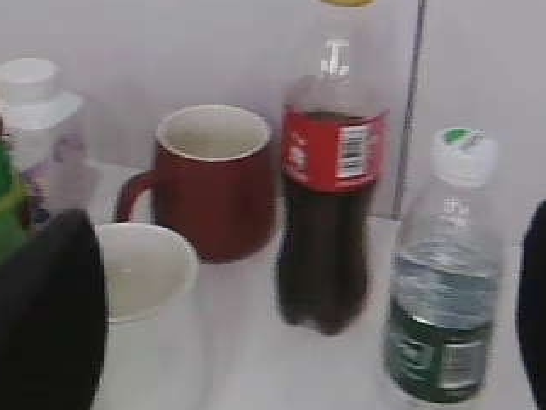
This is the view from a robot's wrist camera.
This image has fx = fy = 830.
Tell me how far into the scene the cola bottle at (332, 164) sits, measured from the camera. 43 cm, roughly.
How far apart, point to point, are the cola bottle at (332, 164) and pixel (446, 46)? Around 14 cm, point to point.
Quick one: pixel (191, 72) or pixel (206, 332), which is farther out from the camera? I'd go with pixel (191, 72).
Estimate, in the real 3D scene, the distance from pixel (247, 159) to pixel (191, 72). Around 11 cm.
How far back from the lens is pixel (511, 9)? Close to 48 cm.
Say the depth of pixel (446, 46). 51 cm or so.
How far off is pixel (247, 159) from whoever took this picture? Depth: 51 cm.
